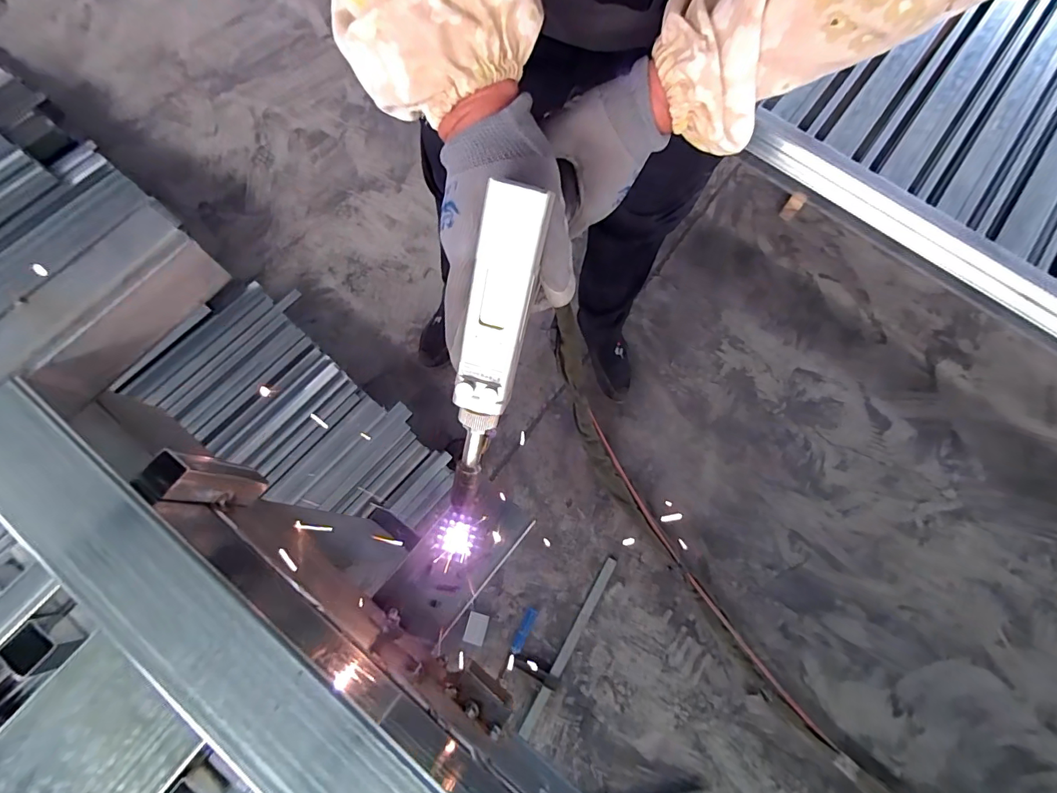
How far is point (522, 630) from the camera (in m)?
0.962
